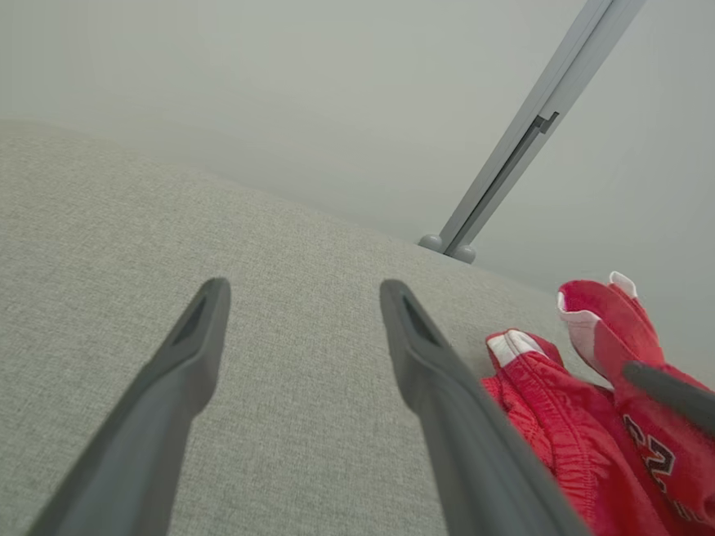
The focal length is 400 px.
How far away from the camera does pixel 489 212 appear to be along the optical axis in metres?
0.73

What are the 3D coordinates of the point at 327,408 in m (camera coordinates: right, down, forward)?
(-0.018, 0.084, 0.240)

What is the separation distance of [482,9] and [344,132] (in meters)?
0.25

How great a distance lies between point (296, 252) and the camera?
35.0 centimetres

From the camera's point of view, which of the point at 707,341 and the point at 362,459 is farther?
the point at 707,341

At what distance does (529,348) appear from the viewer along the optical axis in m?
0.28

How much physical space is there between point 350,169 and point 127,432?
0.66m

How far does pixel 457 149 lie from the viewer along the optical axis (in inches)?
25.95

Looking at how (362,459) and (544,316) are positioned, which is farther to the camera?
(544,316)

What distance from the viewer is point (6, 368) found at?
7.40 inches

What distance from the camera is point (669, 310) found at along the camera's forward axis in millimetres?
820

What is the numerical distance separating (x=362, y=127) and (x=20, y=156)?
0.46m

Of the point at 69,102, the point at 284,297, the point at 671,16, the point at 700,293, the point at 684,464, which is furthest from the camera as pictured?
the point at 700,293

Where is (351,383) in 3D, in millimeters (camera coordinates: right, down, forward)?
(-4, 74, 260)

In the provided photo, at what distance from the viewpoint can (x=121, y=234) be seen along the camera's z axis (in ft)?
0.94

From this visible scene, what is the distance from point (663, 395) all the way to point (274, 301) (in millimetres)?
232

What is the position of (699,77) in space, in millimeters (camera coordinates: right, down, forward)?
(477, -267, 582)

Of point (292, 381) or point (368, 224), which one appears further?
point (368, 224)

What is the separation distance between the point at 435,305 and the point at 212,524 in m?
0.24

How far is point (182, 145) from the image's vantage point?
67.8 cm

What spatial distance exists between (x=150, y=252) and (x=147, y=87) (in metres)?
0.48

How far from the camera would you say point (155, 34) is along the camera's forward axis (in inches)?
22.61

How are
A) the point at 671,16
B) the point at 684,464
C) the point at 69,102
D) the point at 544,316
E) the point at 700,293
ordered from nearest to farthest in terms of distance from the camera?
the point at 684,464 < the point at 544,316 < the point at 671,16 < the point at 69,102 < the point at 700,293
